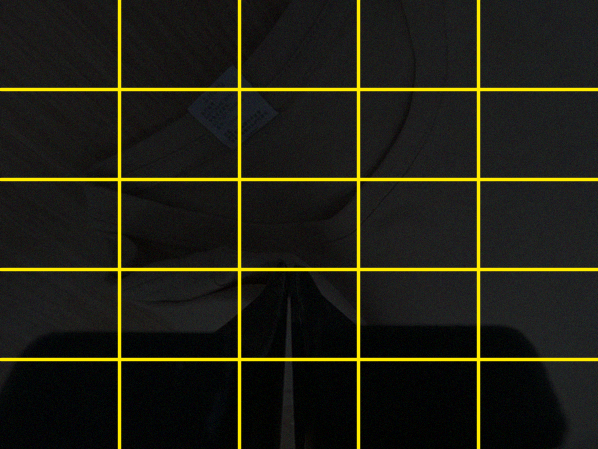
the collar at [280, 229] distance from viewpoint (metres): 0.22
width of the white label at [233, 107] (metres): 0.03
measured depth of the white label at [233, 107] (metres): 0.17
